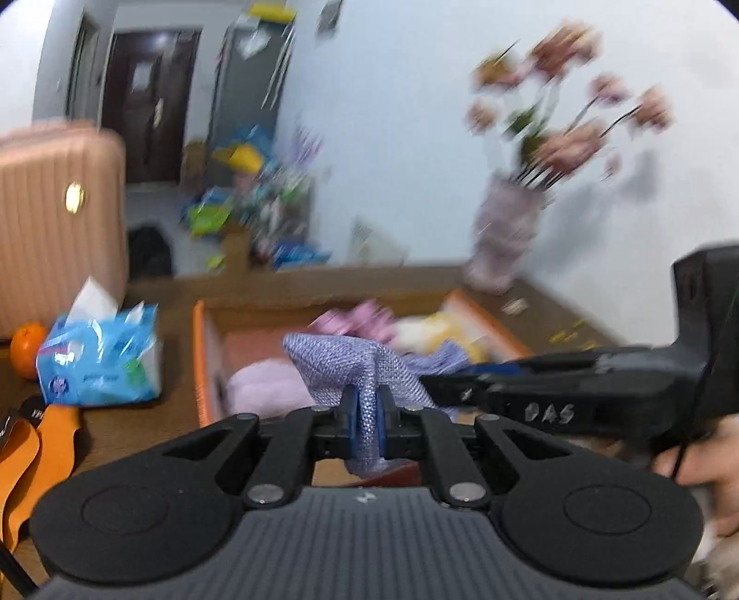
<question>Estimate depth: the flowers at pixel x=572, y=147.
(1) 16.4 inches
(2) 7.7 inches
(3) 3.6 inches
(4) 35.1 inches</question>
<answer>1</answer>
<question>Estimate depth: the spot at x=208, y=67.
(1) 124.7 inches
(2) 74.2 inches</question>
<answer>1</answer>
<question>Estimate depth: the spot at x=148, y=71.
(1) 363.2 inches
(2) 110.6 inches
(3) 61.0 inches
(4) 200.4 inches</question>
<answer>2</answer>
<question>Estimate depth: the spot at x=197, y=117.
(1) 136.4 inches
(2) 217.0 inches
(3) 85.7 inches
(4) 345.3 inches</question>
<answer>1</answer>
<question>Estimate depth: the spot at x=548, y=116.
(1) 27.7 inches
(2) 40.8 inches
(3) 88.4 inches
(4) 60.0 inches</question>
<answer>1</answer>
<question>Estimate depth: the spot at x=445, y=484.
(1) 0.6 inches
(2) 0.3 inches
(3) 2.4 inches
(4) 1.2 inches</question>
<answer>3</answer>
